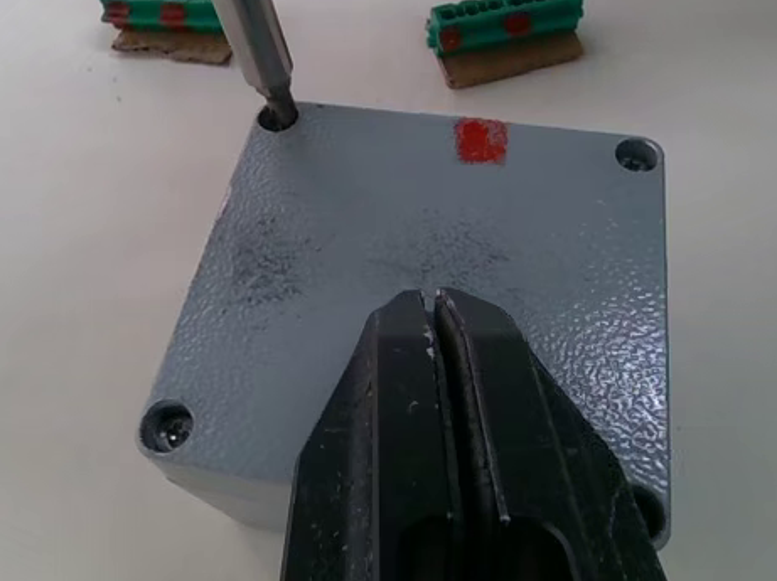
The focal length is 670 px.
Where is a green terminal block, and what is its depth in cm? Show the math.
Pixel: (479, 24)
Edge pixels: (427, 36), (581, 1)
Size in the image = sqrt((581 - 427)^2 + (36 - 1)^2) = 158 px
Actual size: about 4.2 cm
Distance from the camera = focal length * actual size / size in the image = 670 * 4.2 / 158 = 17.8 cm
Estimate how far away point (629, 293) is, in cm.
9.6
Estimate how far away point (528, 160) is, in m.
0.109
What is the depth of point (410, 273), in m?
0.099
